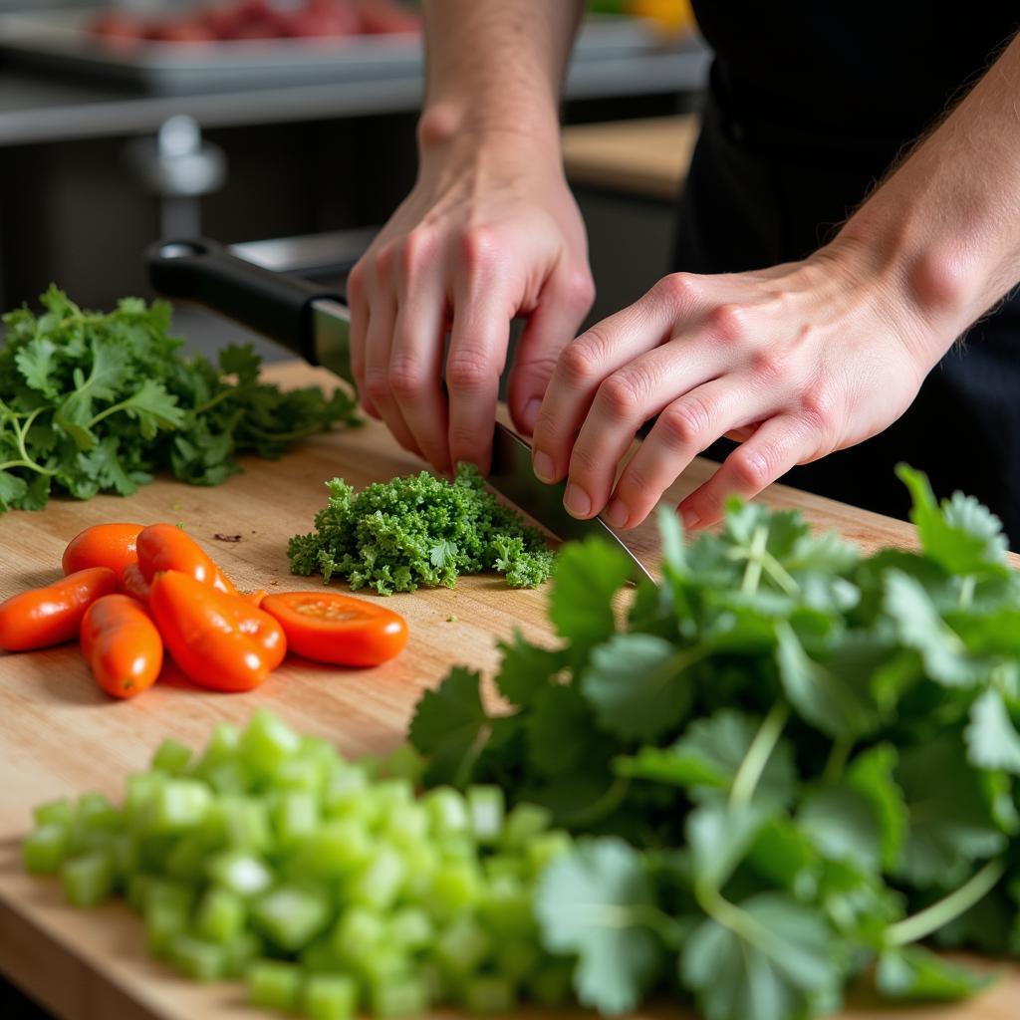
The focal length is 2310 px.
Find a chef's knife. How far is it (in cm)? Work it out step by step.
Pixel: (331, 349)
Edges: (163, 243), (648, 574)
Apparent size = sqrt((648 - 163)**2 + (574 - 243)**2) = 587 px
True size ~ 25.9 cm
Depth = focal length * true size / apparent size = 2310 * 25.9 / 587 = 101.9 cm
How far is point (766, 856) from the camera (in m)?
0.611
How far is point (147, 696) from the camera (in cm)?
76.3
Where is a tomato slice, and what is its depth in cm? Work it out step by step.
Pixel: (337, 628)
Edges: (259, 608), (406, 642)
Apparent size = sqrt((406 - 259)**2 + (642 - 608)**2) = 151 px
True size ~ 5.1 cm
Depth = focal length * true size / apparent size = 2310 * 5.1 / 151 = 78.0 cm
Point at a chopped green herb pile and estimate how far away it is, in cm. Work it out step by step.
Pixel: (420, 535)
Edges: (294, 537), (543, 537)
Apparent size = 543 - 294 = 249 px
True size ~ 9.2 cm
Depth = focal length * true size / apparent size = 2310 * 9.2 / 249 = 85.3 cm
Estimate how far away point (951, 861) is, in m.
0.627
